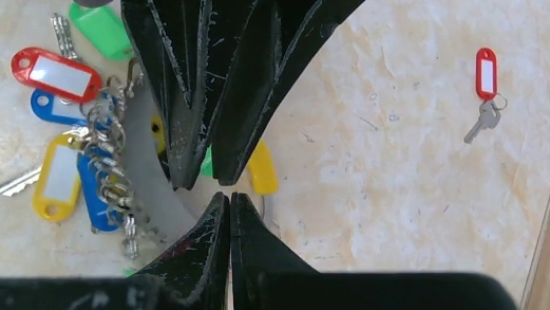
If this photo were flipped horizontally, which side would the green-tagged key at x=99, y=24 be on, left or right?
(A) left
(B) right
Answer: B
Using top-left origin pixel coordinates, which of the red key at x=38, y=68 or the yellow-tagged key at x=57, y=192 has the maximum vertical coordinate?
(A) the red key
(B) the yellow-tagged key
Answer: B
The yellow-tagged key at x=57, y=192 would linger in the frame longest under a pan in which direction, left or right?
(A) right
(B) left
Answer: B
With y pointing up, when moving the mouse from the yellow-tagged key at x=57, y=192 to the red key at x=38, y=68, is the vertical offset negative or positive?
(A) negative
(B) positive
Answer: B
